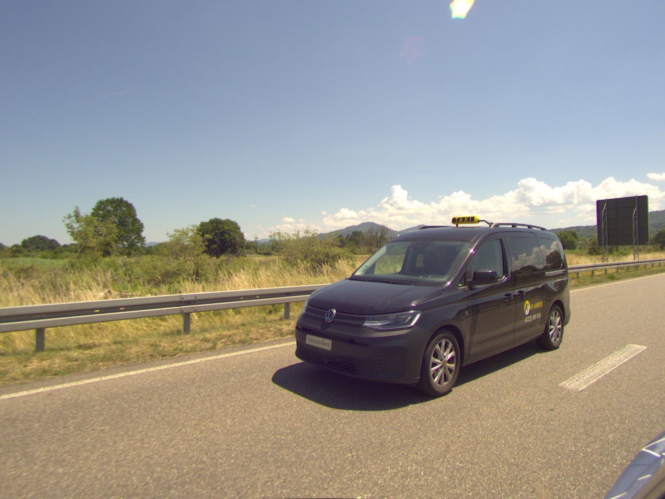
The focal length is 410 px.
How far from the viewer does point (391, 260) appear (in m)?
6.11

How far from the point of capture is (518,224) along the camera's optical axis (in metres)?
6.00

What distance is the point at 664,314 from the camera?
9189 millimetres

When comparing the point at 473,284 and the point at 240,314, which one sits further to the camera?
the point at 240,314

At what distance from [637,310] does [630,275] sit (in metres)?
12.9

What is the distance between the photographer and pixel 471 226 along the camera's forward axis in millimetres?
6100

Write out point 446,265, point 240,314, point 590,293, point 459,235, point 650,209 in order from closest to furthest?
point 459,235 < point 446,265 < point 240,314 < point 590,293 < point 650,209

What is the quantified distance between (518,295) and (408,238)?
1.66 meters

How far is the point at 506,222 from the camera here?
580 cm

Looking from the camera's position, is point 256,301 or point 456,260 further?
point 256,301

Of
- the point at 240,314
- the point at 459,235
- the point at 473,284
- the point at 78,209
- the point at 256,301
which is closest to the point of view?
the point at 473,284

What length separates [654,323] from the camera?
8204mm

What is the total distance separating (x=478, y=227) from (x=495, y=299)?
3.45 ft

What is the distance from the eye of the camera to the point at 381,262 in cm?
593

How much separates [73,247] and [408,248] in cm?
3793

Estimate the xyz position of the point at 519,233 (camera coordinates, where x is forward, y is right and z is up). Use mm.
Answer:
(5693, 2557, 208)

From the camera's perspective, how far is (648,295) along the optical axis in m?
12.7

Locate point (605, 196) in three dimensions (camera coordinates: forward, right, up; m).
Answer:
(32.34, 21.13, 3.92)

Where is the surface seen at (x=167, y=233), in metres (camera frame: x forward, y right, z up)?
(28.66, -11.55, 1.11)

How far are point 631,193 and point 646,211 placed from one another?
1578 mm

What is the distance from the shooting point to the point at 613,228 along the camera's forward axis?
105ft

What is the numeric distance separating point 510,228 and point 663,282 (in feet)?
51.6

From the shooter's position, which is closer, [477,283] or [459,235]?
[477,283]
